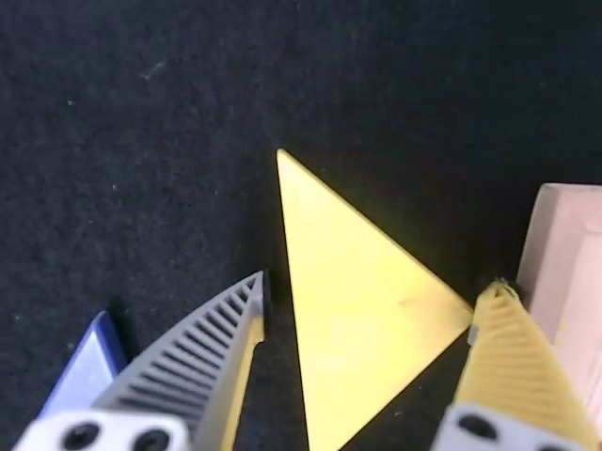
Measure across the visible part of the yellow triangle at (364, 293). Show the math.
Actual span ≈ 4.0 cm
Edge pixels: (293, 301), (445, 285)
Span in the image = √((445 - 293)² + (301 - 285)²) = 153 px
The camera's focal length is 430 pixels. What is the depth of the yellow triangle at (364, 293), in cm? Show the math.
Depth = focal length · actual span / span in the image = 430 · 4.0 / 153 = 11.2 cm
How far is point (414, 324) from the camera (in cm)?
11.4
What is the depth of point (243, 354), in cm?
9.9
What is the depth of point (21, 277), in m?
0.115
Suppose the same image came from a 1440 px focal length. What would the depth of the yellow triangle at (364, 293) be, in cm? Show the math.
Depth = focal length · actual span / span in the image = 1440 · 4.0 / 153 = 37.6 cm
